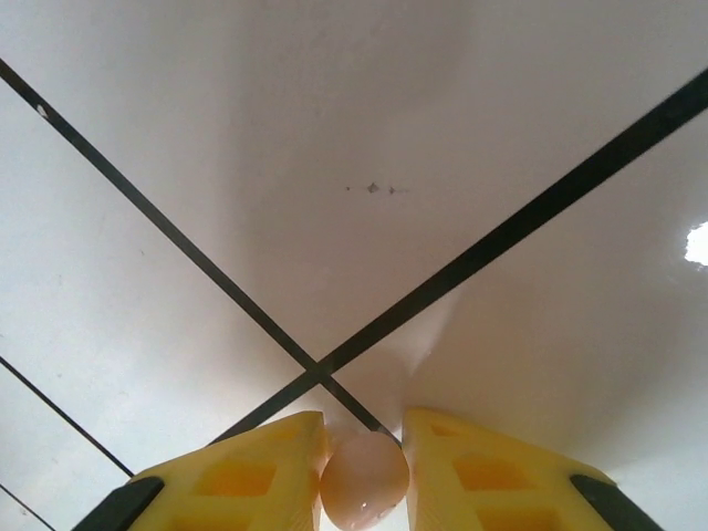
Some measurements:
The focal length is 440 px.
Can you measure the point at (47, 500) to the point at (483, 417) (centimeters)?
It comes to 20.3 cm.
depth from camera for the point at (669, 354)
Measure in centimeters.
Roughly 6.6 cm.
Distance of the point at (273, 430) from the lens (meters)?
It's about 0.079 m away.
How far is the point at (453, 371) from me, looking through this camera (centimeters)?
I'd say 8.1 cm.
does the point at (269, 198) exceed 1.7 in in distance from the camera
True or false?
True.
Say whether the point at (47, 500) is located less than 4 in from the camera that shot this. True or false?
False.
